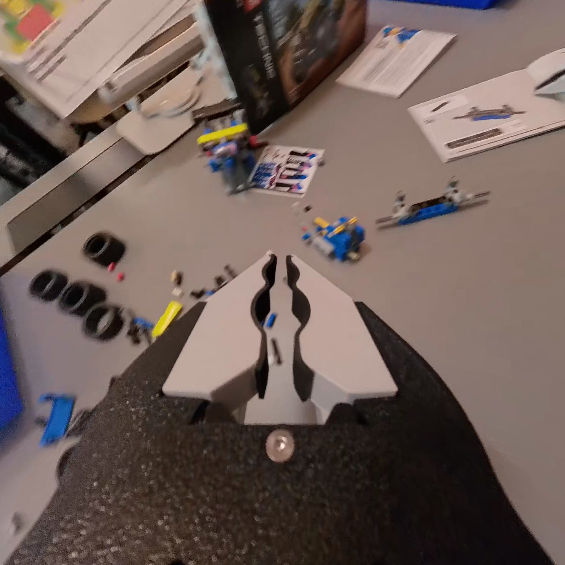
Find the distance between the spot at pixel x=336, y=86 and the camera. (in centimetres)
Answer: 35.3 cm
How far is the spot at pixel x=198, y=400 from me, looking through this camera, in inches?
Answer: 2.5 in
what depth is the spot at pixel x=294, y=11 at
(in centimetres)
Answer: 27.6 cm
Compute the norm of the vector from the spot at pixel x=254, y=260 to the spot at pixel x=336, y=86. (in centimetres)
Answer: 30.4 cm
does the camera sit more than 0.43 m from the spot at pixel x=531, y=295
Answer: No
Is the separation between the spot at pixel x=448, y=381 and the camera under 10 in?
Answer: Yes
